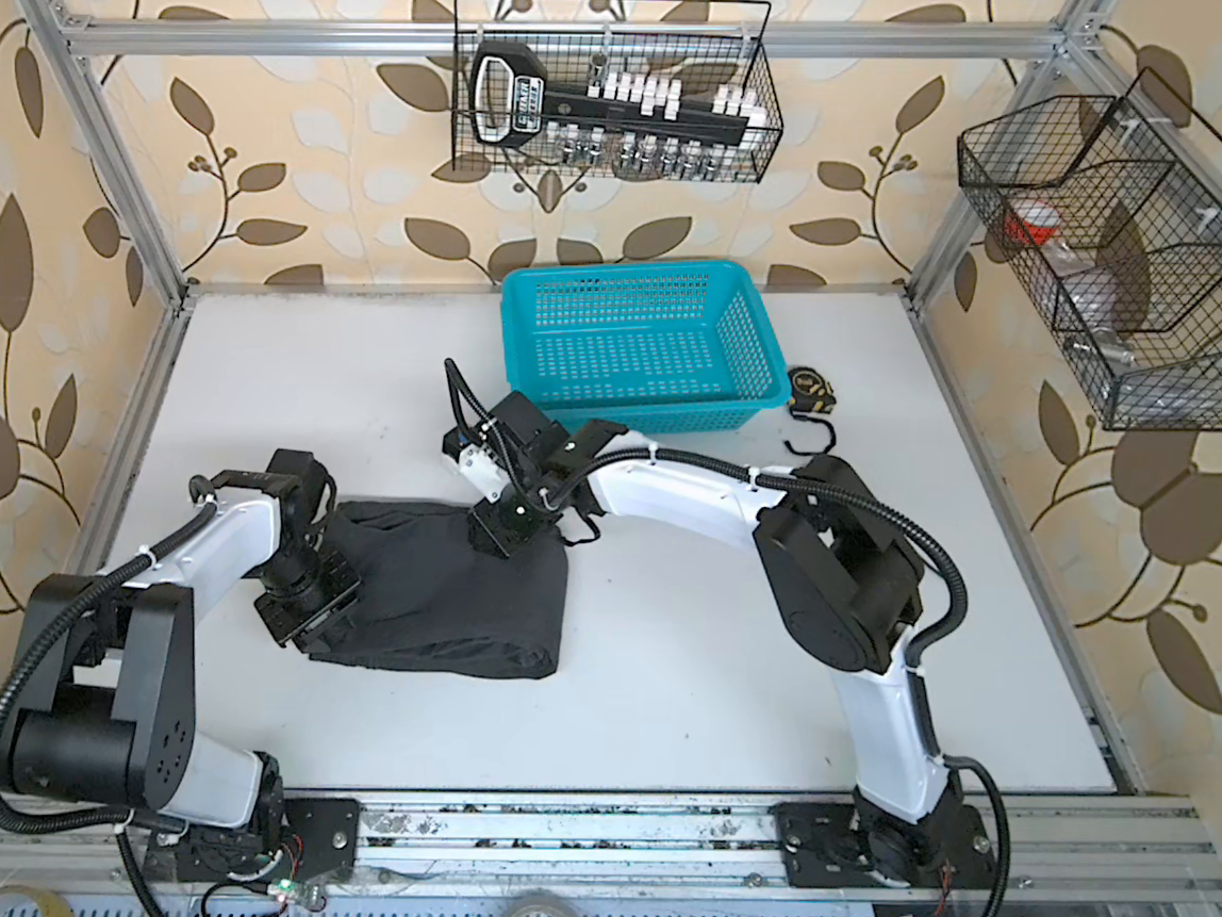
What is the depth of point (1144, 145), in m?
0.796
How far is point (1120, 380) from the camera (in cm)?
64.2
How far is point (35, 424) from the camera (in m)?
0.924
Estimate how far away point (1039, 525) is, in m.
1.012
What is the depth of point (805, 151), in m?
1.066
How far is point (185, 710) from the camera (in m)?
0.478
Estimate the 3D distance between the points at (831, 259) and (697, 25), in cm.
46.9
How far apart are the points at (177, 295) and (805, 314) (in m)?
0.994
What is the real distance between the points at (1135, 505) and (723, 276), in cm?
53.6
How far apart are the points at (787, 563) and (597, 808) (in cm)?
42.0
